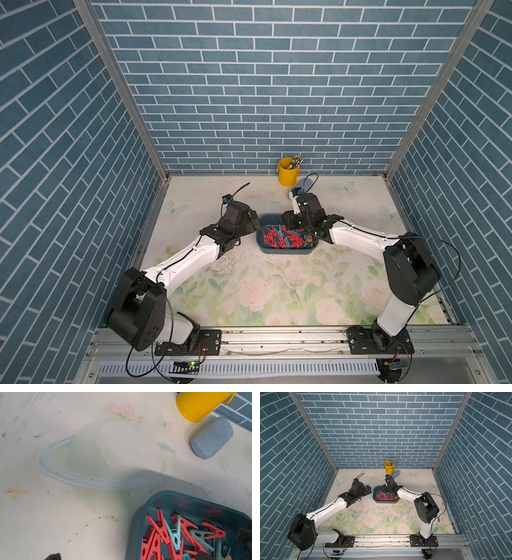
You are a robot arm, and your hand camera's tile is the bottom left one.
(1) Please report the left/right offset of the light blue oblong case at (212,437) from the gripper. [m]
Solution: I'd say 0.200 m to the right.
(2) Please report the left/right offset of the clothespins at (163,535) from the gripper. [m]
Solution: I'd say 0.061 m to the right.
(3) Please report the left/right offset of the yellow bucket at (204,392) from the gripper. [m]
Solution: I'd say 0.167 m to the right.
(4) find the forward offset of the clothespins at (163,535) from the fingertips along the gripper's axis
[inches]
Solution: I'd say 4.5 in.
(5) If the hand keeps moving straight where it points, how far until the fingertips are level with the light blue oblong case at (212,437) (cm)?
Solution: Approx. 27.4 cm.
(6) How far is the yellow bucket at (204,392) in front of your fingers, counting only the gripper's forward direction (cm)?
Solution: It's 29.1 cm.
